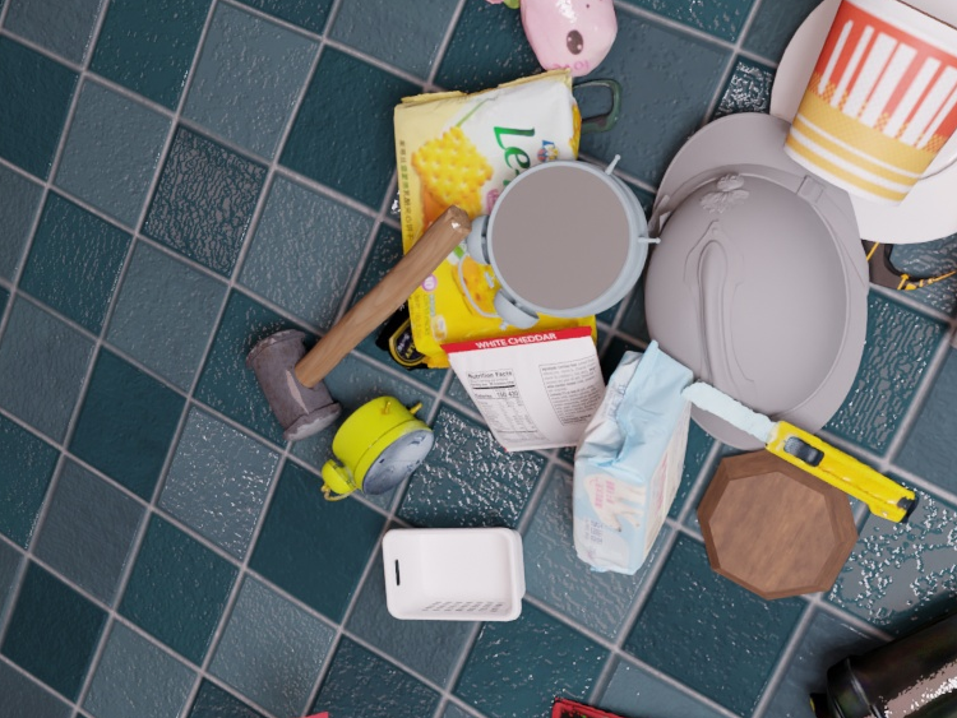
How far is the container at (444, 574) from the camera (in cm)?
104.7
